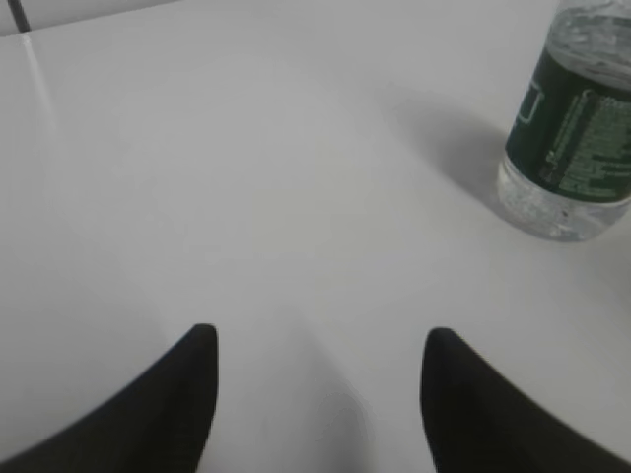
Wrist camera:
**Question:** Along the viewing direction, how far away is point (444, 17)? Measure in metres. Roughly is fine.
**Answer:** About 0.42 m

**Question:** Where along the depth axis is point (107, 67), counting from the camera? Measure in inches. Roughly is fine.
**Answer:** About 13 in

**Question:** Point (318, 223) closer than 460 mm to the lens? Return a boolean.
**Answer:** True

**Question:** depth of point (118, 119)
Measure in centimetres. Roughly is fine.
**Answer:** About 29 cm

